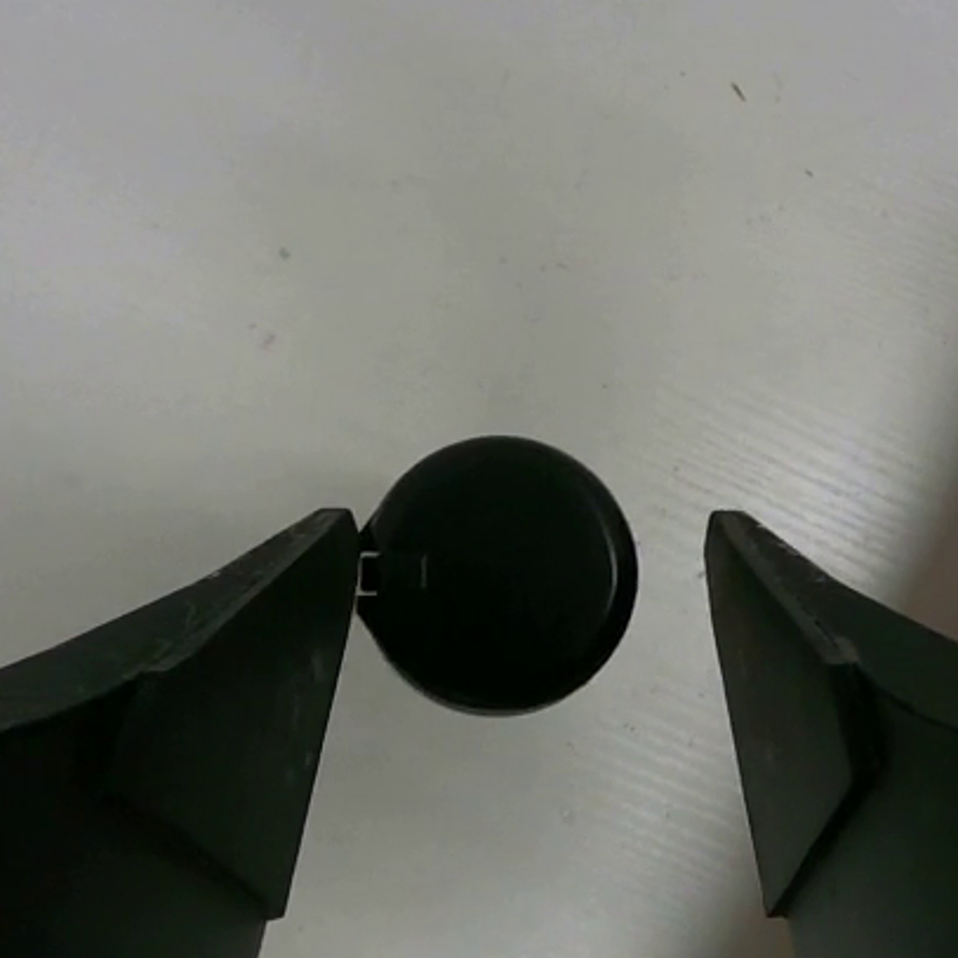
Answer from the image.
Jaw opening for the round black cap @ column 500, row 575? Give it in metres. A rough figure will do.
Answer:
Roughly 0.04 metres.
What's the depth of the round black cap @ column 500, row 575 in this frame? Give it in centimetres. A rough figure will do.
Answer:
Roughly 13 centimetres.
